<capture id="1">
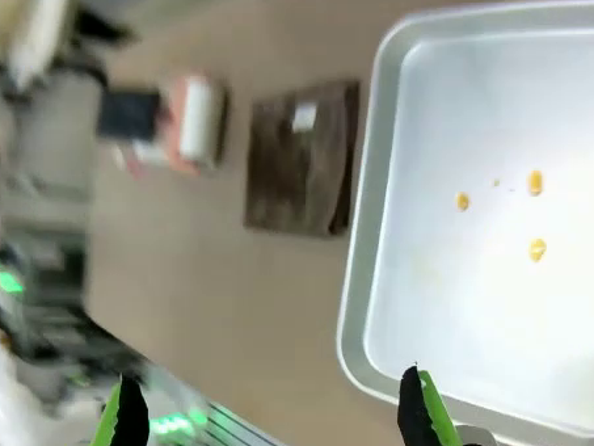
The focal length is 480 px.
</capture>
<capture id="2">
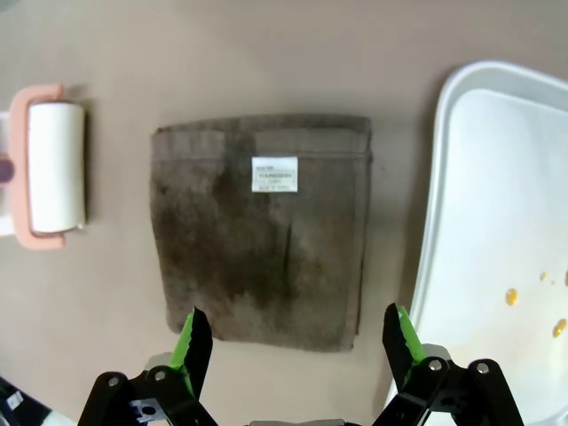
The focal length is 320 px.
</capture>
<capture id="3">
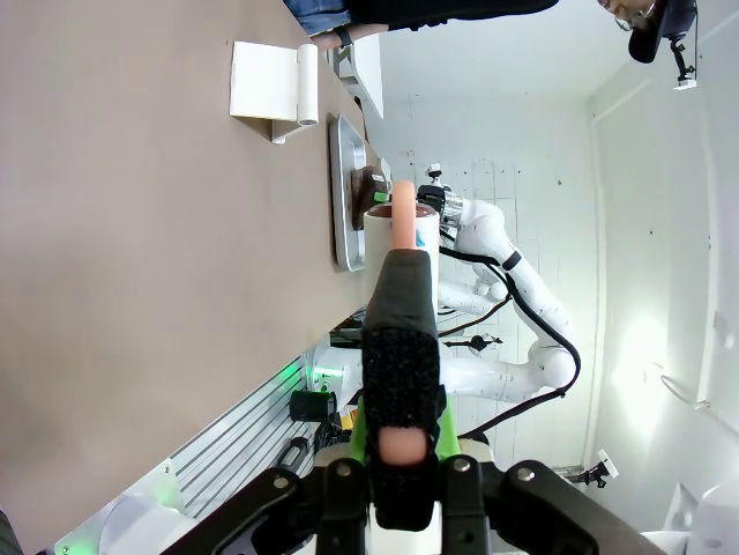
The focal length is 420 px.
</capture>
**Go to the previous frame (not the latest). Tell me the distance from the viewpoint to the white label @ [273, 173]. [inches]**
8.4 inches.

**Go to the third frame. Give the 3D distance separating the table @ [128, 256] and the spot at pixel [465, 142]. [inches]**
152.9 inches.

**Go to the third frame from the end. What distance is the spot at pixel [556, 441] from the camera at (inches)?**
12.1 inches.

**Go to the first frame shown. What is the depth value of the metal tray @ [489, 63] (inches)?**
15.4 inches.

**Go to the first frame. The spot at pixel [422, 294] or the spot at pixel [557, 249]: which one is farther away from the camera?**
The spot at pixel [422, 294].

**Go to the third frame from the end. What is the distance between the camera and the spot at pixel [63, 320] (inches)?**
86.7 inches.

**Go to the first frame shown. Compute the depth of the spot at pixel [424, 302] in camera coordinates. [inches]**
16.7 inches.

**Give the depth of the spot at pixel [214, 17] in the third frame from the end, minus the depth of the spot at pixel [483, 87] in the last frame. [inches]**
-110.0 inches.

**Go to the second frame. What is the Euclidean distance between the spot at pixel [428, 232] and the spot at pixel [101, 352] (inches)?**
13.2 inches.

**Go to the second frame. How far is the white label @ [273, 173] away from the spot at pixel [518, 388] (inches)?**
12.1 inches.

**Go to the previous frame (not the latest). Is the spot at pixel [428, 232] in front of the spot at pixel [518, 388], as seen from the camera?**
Yes.

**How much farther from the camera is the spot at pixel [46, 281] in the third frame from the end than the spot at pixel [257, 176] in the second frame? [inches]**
74.1 inches.

